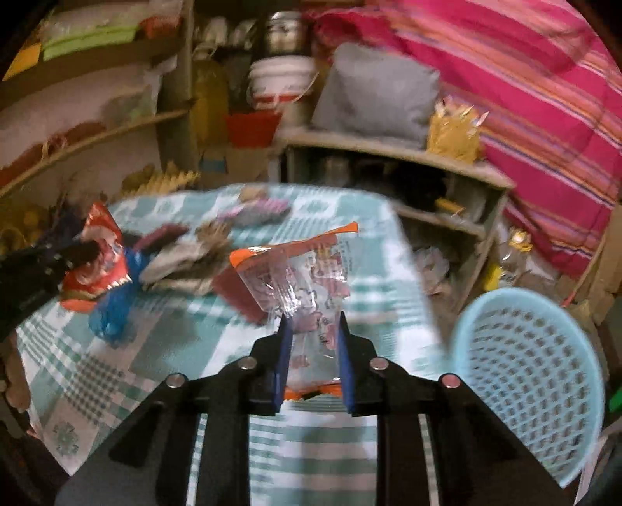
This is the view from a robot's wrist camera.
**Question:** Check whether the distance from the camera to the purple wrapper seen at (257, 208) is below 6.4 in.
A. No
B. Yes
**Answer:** A

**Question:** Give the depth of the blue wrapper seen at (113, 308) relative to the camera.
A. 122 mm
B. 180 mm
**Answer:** B

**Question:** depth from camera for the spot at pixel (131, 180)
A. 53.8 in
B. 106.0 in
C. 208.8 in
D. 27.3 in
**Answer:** D

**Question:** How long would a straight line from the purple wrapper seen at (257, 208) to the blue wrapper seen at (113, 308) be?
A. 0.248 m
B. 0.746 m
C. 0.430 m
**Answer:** A

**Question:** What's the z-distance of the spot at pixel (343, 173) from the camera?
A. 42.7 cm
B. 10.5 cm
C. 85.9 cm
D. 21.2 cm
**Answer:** C

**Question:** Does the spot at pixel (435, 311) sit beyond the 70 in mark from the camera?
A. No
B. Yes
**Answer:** A

